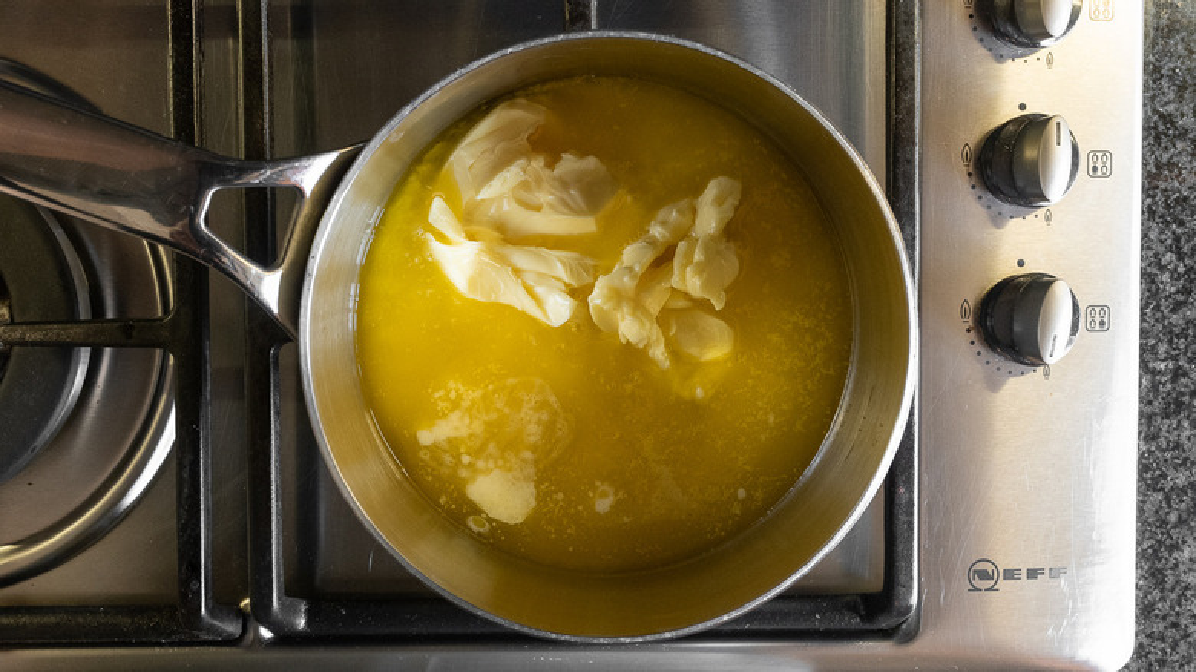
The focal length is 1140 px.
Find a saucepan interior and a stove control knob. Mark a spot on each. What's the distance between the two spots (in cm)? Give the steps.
Saucepan interior: pixel (695, 576), depth ~ 45.1 cm
Stove control knob: pixel (1031, 318), depth ~ 41.3 cm
Offset across the image ~ 15.5 cm
Depth offset = 45.1 - 41.3 = 3.8 cm
Straight-line distance = sqrt(offset across the image**2 + depth offset**2) = sqrt(15.5**2 + 3.8**2) = 16.0 cm
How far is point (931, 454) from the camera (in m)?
0.447
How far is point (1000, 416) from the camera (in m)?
0.443
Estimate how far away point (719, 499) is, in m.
0.454
